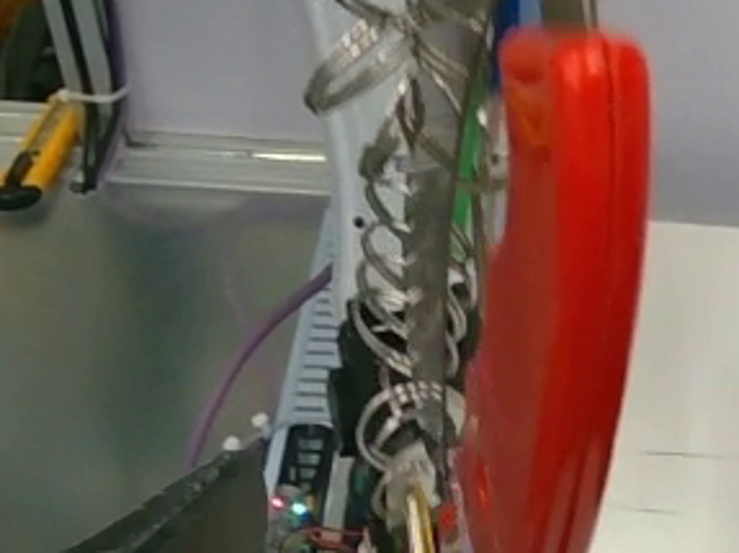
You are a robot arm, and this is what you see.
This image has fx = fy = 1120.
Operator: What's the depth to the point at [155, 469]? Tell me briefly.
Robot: Roughly 24.6 in from the viewpoint.
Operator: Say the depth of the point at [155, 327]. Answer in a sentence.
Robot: I'd say 27.9 in.
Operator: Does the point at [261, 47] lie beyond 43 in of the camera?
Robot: no
